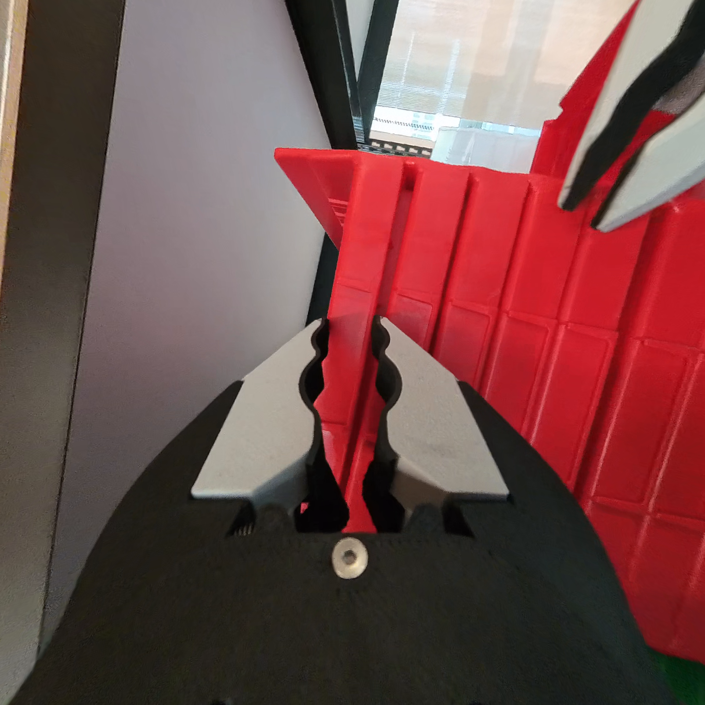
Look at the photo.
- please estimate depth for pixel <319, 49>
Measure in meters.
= 0.408
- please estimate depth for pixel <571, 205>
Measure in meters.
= 0.126
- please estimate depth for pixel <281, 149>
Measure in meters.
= 0.162
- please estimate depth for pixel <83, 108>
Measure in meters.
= 0.143
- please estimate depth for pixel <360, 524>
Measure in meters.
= 0.158
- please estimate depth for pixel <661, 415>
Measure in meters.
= 0.140
